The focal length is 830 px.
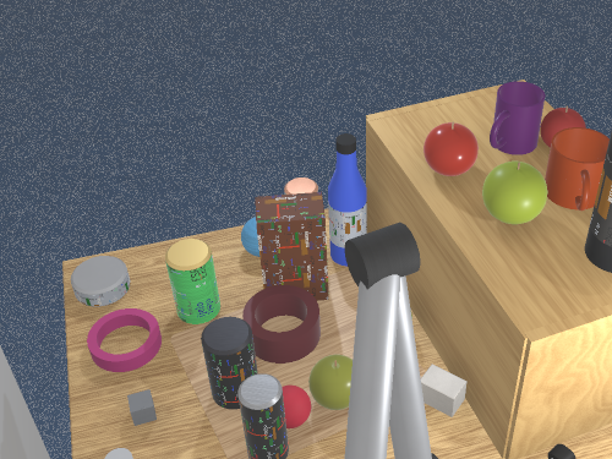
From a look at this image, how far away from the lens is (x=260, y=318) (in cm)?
124.8

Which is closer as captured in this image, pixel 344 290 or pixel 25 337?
pixel 344 290

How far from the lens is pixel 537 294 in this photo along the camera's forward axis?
3.138 ft

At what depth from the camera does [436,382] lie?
110.9 cm

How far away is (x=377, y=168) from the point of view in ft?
4.108

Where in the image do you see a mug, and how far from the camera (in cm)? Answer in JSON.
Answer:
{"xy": [517, 120], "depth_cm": 112.4}

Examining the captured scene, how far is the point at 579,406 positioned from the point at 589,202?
26.4cm

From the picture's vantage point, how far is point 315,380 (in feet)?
3.633

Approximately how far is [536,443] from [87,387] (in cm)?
62.2

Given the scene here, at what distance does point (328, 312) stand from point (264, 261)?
0.132 metres

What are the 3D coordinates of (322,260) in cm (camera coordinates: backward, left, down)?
(-123.5, -2.5, 4.6)

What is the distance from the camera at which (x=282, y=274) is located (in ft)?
4.097

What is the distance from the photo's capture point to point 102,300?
4.260 ft

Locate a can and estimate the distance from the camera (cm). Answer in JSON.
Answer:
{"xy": [228, 358], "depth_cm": 107.2}

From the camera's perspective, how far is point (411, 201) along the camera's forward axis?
3.756ft

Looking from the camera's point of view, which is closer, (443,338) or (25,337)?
(443,338)

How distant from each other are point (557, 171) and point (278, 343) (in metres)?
0.451

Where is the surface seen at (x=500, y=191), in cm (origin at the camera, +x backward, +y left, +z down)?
(-100.8, -24.0, -4.7)

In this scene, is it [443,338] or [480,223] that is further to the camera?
[443,338]
